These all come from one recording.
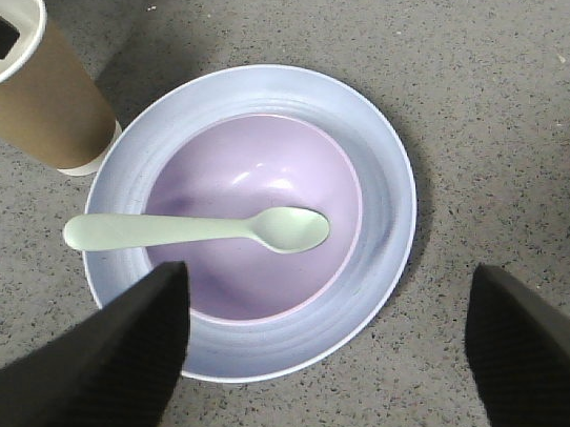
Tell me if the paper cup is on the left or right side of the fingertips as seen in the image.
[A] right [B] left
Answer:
B
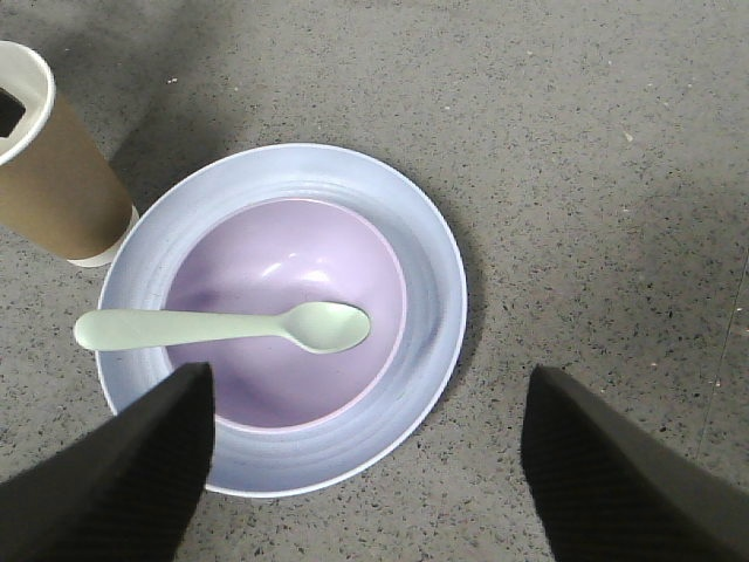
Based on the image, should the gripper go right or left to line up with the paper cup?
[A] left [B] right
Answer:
A
